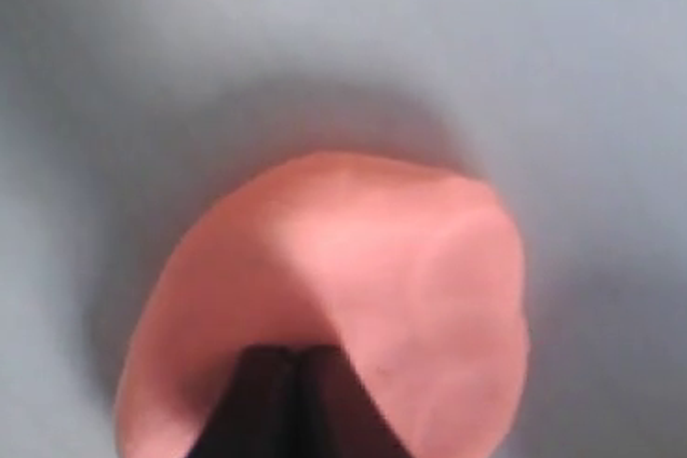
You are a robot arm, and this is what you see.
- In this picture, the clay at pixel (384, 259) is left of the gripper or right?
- right
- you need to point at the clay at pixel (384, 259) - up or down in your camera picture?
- up
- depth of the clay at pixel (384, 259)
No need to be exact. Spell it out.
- one hundred fourteen millimetres
